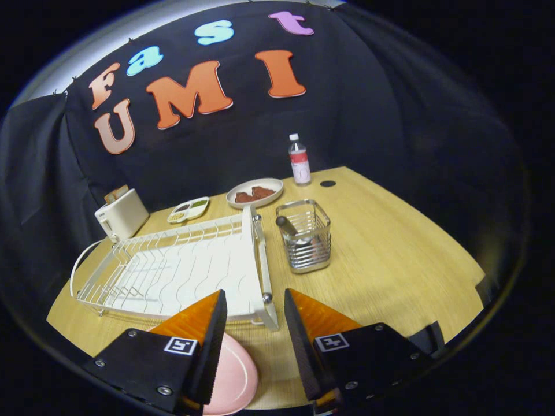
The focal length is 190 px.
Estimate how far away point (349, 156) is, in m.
0.71
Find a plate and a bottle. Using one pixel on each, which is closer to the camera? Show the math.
Plate: pixel (267, 182), depth ≈ 67.2 cm
Bottle: pixel (298, 151), depth ≈ 55.2 cm
Compare the depths: 55.2 < 67.2
Closer to the camera: bottle
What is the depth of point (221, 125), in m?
0.66
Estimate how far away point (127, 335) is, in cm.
5.9
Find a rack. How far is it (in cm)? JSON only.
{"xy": [165, 267], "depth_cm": 37.7}
